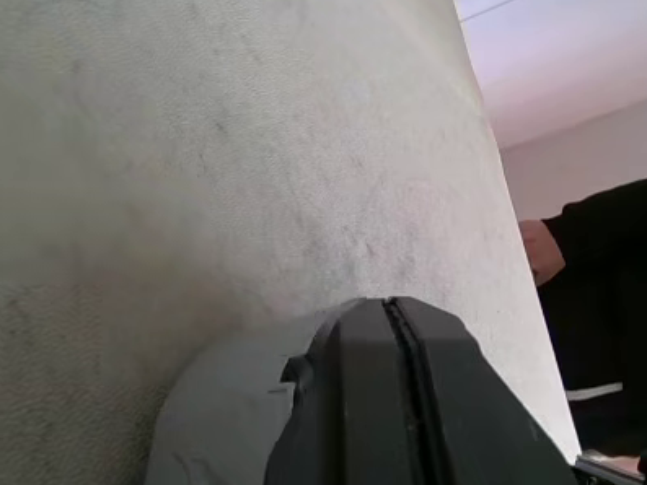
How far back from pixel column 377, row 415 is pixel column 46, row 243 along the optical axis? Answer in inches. 1.1
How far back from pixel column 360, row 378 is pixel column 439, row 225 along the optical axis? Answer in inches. 8.9
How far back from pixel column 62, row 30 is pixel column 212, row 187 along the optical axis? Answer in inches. 1.1
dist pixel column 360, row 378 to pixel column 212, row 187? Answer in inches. 3.1
